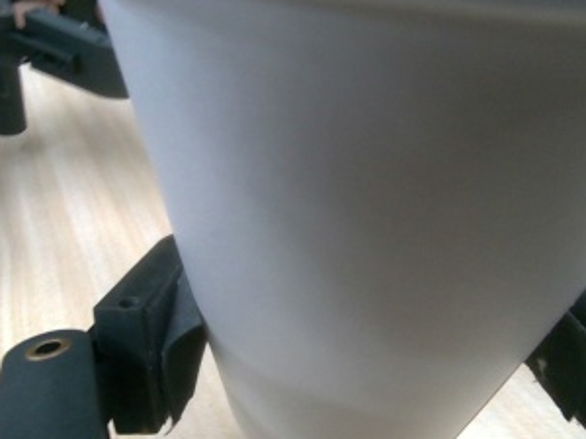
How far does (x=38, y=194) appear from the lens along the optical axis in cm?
24.2

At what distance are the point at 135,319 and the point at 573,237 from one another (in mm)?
58

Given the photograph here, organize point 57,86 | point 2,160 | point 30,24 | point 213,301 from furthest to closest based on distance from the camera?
point 57,86 > point 2,160 > point 30,24 > point 213,301

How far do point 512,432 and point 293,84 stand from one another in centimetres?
13.7

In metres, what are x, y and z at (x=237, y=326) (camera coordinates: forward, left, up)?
(0.063, 0.008, -0.016)

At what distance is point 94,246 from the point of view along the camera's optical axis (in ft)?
0.67

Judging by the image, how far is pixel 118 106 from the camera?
32.6cm

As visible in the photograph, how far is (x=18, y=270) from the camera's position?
0.640ft

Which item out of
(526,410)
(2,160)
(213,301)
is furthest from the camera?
(2,160)

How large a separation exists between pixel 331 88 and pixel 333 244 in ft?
0.05

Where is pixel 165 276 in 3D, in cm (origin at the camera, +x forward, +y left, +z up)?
(7.5, 2.2, -1.0)

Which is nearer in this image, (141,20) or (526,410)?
(141,20)

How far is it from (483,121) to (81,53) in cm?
16.8

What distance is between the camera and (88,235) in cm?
21.2

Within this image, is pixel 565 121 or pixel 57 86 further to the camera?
pixel 57 86

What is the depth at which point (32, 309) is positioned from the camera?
0.18m

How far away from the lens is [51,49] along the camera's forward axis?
16.2cm

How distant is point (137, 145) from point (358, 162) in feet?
0.88

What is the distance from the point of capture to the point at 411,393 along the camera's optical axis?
61 mm

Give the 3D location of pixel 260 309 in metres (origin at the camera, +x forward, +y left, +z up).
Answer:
(0.057, 0.004, -0.012)

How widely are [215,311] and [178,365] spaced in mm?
13

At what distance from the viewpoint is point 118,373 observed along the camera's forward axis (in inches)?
2.57

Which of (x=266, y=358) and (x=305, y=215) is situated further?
(x=266, y=358)
